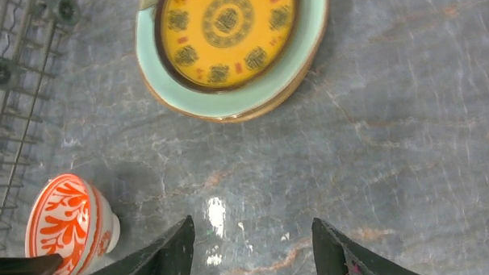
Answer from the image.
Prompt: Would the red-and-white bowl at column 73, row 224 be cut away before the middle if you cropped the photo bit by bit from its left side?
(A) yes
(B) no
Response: (A) yes

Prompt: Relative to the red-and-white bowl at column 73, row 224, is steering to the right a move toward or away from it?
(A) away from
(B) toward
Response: (A) away from

